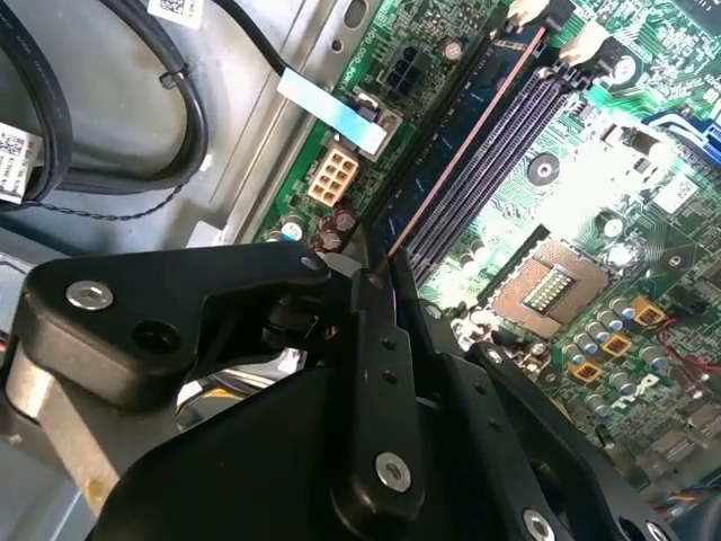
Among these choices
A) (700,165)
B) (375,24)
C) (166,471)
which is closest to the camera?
(166,471)

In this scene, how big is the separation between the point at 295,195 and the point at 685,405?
22.5 centimetres

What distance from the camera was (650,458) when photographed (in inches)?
9.32

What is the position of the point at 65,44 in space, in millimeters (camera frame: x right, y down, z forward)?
(-101, -78, 152)

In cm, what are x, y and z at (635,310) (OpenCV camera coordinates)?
(12.0, 1.8, 19.1)

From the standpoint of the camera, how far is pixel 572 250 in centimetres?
18.0

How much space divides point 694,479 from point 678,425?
0.028 meters

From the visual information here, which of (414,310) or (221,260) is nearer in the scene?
(221,260)

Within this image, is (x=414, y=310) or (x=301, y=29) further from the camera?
(x=301, y=29)

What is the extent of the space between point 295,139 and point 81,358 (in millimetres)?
119

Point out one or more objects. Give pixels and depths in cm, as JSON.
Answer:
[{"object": "ram", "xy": [468, 140], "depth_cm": 13.7}]

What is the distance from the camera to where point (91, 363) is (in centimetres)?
6.3

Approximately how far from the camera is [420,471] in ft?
0.212

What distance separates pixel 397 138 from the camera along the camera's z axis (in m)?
0.153

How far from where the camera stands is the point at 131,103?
0.531 ft

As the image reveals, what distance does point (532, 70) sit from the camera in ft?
0.463

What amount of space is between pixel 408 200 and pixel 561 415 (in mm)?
84

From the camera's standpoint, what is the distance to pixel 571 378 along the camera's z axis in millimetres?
216
